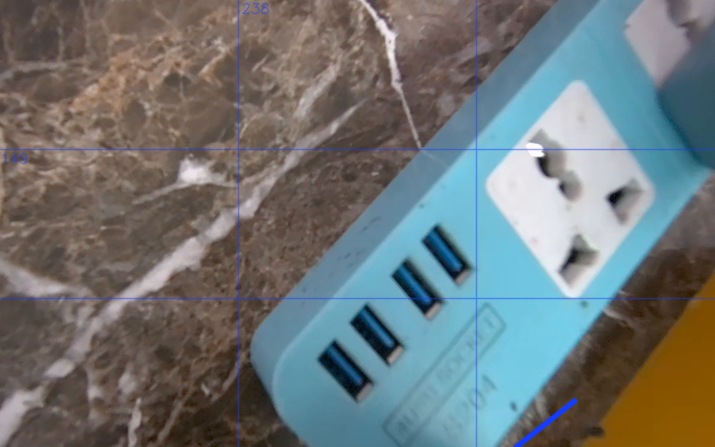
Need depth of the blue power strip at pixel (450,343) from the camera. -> approximately 8.8 centimeters
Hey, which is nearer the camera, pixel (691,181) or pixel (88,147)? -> pixel (88,147)
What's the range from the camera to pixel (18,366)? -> approximately 8.2 centimeters
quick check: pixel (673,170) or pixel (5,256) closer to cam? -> pixel (5,256)
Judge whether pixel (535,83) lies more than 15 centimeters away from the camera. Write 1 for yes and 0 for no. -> 0
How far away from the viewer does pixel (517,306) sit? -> approximately 9.5 centimeters
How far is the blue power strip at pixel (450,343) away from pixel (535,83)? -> approximately 5.7 centimeters
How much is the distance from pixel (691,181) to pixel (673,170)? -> approximately 0.6 centimeters
